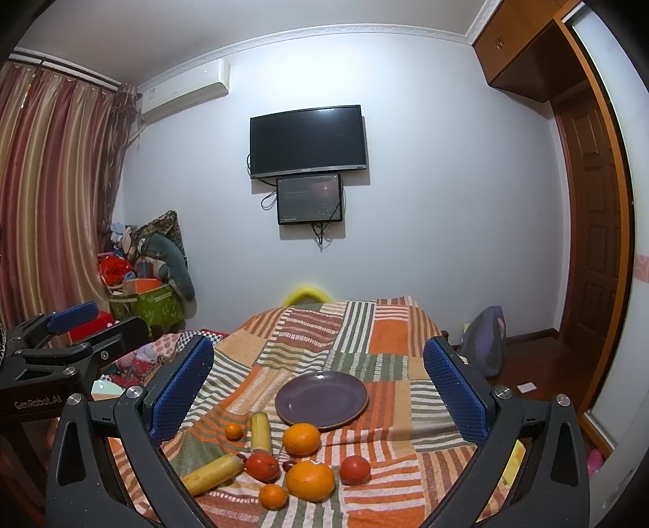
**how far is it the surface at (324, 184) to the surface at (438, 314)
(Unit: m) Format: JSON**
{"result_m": 1.12}

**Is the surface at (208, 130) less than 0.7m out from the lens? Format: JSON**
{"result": false}

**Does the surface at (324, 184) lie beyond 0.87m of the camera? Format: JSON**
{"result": true}

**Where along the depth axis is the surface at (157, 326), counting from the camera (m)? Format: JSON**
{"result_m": 1.14}

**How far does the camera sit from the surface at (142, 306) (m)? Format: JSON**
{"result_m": 1.29}

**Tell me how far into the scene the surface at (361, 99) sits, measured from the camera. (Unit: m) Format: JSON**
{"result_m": 1.36}

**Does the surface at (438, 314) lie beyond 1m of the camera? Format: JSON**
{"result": true}

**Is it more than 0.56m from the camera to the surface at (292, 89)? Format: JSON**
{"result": true}

